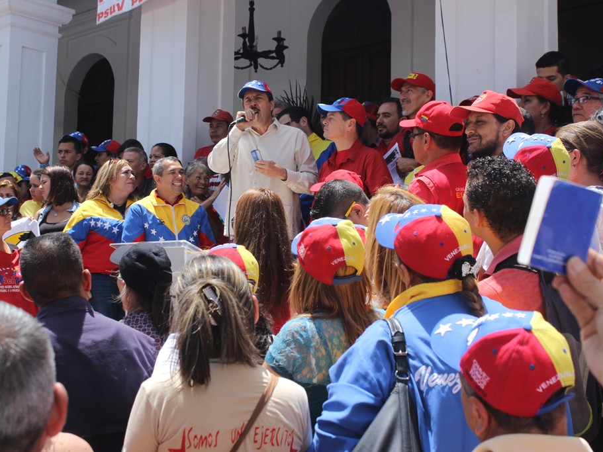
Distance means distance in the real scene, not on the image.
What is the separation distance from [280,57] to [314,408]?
7215 mm

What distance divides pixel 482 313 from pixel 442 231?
0.27 metres

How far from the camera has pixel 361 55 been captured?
9.99 meters

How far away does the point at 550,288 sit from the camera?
98.9 inches

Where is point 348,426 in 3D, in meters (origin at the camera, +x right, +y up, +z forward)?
(0.13, -0.55, 2.05)

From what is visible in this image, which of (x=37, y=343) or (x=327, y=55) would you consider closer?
(x=37, y=343)

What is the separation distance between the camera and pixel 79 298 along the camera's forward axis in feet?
9.08

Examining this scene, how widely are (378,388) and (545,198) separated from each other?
1.01 meters

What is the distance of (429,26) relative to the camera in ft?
29.2

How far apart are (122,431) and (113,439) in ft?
0.13

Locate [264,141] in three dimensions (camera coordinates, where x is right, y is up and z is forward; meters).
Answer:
(-0.29, 0.66, 5.82)

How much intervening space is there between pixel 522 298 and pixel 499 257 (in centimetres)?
19

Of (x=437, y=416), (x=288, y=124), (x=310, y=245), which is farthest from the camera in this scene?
(x=288, y=124)

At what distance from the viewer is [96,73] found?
44.3 feet

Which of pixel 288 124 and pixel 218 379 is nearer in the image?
pixel 218 379

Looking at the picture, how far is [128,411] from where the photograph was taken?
8.56ft

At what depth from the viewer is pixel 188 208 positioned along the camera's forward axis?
232 inches

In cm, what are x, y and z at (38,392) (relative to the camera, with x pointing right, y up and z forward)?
(-46, -29, 131)

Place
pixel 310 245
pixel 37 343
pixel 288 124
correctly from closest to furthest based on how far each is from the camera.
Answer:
1. pixel 37 343
2. pixel 310 245
3. pixel 288 124

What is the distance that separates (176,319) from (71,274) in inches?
29.3

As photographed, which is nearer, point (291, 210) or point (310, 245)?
point (310, 245)

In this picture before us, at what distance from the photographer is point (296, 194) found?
5.78 meters

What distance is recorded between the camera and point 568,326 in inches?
96.8
